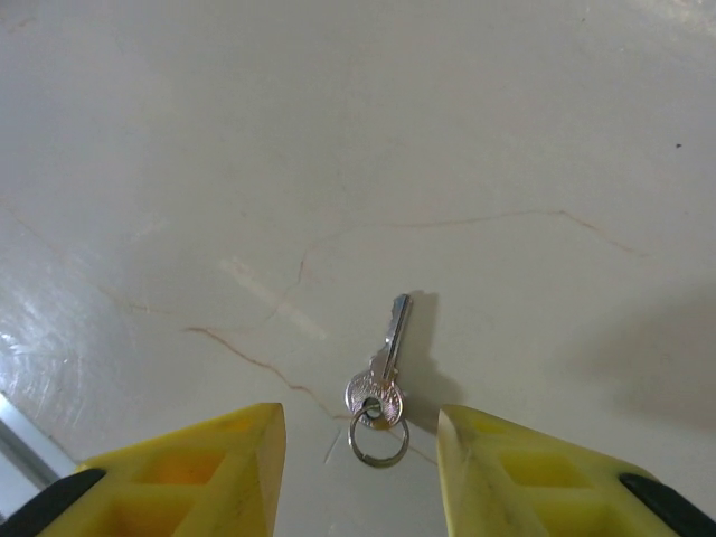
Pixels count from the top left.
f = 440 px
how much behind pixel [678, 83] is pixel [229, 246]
3.1 centimeters.
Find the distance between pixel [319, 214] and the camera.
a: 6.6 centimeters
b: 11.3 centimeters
b: 11.3 centimeters
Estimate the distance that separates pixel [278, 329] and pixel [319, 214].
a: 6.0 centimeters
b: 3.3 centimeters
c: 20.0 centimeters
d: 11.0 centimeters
b: 3.3 centimeters
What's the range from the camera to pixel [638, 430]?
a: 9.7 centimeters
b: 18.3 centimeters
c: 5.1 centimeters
a: 9.7 centimeters
